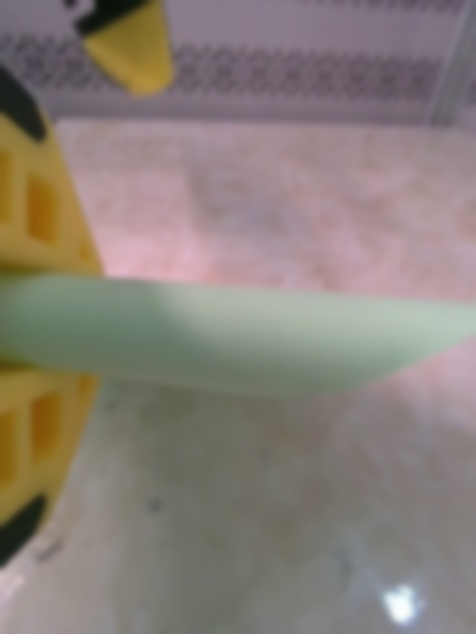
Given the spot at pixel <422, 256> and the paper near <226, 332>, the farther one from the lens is the spot at pixel <422, 256>.
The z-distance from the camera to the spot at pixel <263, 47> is 25 in.
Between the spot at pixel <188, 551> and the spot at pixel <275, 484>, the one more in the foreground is the spot at pixel <188, 551>.
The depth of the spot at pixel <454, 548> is 6 in.
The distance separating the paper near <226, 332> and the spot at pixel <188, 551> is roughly 5 in.
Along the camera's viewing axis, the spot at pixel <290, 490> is 7 in out.
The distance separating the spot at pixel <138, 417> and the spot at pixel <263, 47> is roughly 26 in.
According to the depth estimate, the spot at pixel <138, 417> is 8 in from the camera.
